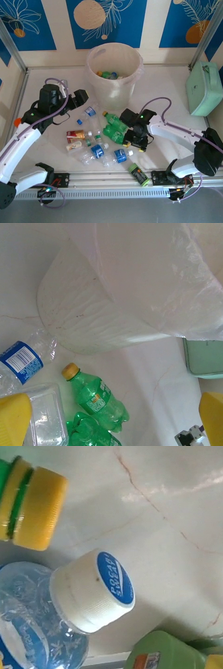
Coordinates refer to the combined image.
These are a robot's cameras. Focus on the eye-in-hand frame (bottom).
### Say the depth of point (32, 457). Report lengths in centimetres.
13.6 centimetres

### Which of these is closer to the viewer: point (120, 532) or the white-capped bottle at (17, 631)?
The white-capped bottle at (17, 631)

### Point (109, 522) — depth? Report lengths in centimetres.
15.2 centimetres

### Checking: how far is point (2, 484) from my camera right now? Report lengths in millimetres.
104 millimetres

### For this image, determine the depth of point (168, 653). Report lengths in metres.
0.168 metres

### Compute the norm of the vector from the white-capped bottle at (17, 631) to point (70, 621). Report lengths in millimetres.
22 millimetres

